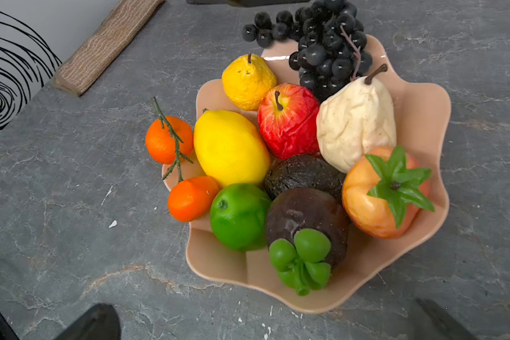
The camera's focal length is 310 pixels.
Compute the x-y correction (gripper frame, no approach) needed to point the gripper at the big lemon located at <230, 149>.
Left 2.4 centimetres and down 4.3 centimetres.
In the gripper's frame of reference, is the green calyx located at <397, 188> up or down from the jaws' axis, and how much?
Down 2.6 centimetres.
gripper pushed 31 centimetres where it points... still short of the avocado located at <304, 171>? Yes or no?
No.
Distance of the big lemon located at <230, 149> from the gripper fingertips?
18.4 centimetres.
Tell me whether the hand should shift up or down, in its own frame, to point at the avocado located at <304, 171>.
Down.
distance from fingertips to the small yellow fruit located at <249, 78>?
23.7 centimetres.
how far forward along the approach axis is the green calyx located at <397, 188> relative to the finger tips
9.7 centimetres.
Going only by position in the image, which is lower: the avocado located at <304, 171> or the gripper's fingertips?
The gripper's fingertips.
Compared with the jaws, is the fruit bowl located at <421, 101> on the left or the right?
Right.
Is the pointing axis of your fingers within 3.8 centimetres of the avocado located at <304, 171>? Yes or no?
No.
